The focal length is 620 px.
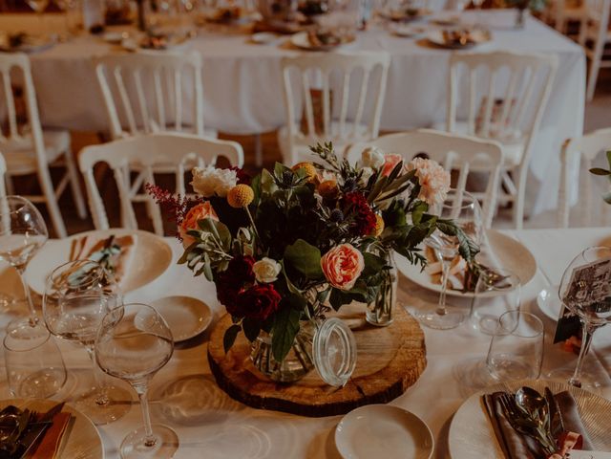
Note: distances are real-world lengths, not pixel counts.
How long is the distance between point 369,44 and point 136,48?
1.10 m

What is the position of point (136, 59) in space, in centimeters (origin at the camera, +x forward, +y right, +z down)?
(240, -65, -66)

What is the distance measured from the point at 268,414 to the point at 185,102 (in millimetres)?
2093

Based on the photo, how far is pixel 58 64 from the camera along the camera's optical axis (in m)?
2.72

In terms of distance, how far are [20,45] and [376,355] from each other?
2.43 metres

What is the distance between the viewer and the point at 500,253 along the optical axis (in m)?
1.42

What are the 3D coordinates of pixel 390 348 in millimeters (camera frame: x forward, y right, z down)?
(1103, 152, 211)

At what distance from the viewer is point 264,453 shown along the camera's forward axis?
3.08 ft

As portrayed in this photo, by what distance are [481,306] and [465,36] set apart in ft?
6.52

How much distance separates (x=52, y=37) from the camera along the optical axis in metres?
2.95

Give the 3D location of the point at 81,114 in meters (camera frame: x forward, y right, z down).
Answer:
(2.82, -1.02, -0.52)

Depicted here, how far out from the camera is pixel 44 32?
10.5ft

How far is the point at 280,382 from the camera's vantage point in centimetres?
103

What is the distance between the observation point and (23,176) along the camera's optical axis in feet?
11.3

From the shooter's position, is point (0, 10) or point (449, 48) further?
point (0, 10)

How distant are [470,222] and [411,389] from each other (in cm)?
35

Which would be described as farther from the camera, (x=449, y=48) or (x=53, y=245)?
(x=449, y=48)

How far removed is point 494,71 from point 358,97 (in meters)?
0.65

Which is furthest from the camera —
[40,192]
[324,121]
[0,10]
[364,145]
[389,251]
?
[0,10]

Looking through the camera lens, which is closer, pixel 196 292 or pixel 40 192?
pixel 196 292

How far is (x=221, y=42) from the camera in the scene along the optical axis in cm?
301

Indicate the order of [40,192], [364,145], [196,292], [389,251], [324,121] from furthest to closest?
[40,192] → [324,121] → [364,145] → [196,292] → [389,251]

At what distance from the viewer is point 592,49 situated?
498cm
